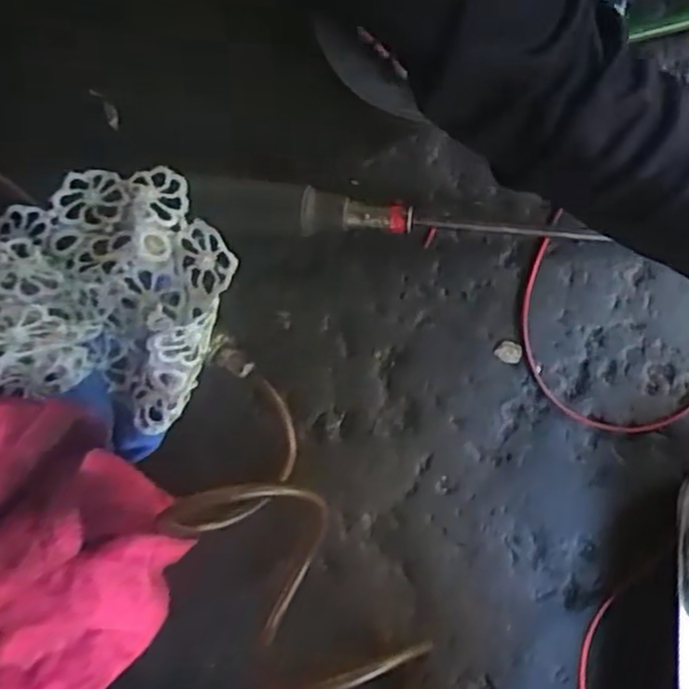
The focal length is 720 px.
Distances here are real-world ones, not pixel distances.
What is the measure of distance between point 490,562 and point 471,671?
2.43 inches

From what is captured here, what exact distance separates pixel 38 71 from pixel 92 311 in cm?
26.0

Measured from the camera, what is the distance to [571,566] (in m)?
0.44

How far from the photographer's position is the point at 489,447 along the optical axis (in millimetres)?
450

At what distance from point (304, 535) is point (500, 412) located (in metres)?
0.14

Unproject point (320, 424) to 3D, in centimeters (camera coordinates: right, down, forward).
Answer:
(-1.2, 4.8, 47.0)

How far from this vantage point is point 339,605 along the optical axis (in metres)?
0.45

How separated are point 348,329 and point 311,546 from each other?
0.428ft

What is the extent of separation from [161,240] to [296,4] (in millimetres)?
171

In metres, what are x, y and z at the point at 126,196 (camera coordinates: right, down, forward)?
(-0.132, -0.095, 0.476)

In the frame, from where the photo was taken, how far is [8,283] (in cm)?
47.2

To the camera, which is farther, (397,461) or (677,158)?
(397,461)

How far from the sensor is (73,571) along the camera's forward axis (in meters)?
0.42

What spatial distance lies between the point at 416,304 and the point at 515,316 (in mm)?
64

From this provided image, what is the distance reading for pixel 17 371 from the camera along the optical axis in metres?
0.46

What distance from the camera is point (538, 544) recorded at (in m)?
0.44

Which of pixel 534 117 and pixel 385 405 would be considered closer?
pixel 534 117

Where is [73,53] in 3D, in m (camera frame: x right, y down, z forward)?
(-0.229, -0.253, 0.650)

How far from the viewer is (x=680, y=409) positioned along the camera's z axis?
0.43 metres

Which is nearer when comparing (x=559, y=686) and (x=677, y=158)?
(x=677, y=158)

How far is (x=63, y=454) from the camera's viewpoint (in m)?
0.45
